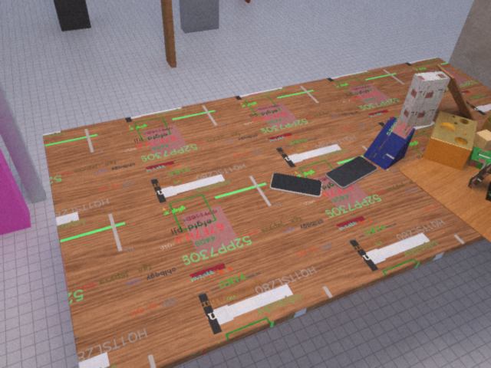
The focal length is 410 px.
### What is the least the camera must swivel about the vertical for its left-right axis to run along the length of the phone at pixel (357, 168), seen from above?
around 37°

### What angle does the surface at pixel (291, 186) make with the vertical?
around 90°

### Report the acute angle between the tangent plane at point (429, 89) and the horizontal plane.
around 90°

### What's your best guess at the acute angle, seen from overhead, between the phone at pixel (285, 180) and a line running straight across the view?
around 12°

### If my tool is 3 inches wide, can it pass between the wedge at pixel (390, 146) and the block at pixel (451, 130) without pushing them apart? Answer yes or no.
no

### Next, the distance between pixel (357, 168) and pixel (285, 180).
around 9 inches

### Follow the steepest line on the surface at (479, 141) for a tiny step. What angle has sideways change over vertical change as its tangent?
around 1°

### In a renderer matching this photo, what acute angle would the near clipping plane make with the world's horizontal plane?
around 47°

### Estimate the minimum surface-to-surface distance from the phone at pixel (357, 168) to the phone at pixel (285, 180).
around 1 inch

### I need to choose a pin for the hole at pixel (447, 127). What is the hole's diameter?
around 2 inches

